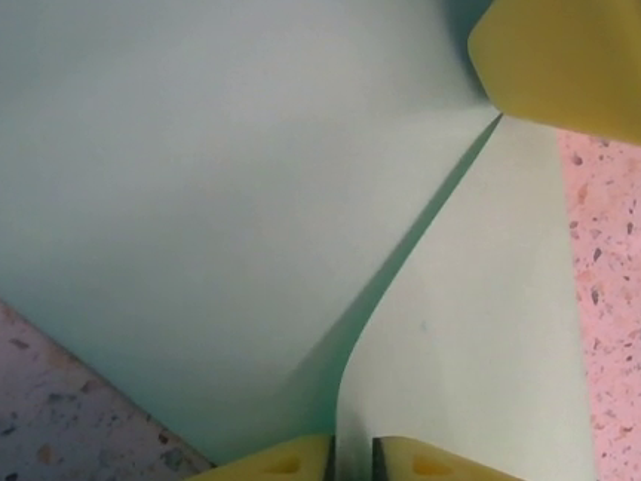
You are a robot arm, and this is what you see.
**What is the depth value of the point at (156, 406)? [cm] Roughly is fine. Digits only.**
9

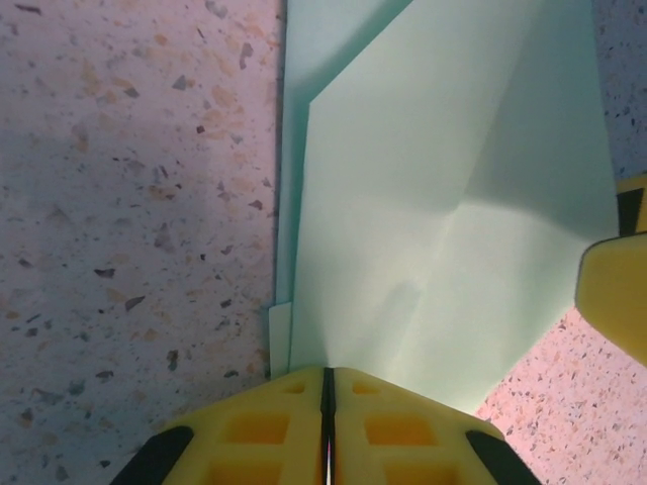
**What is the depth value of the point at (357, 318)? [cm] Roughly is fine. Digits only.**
10

